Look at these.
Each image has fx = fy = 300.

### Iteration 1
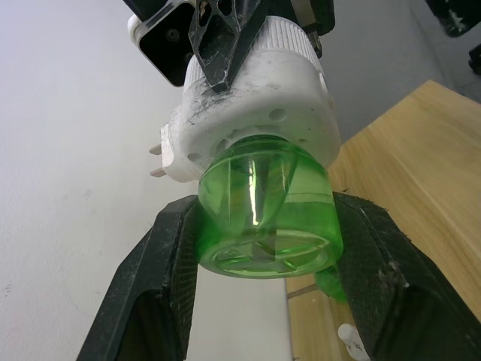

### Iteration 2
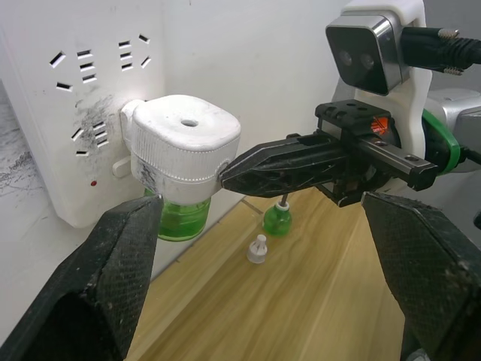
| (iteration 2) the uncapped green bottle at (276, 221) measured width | 1.6 inches. |
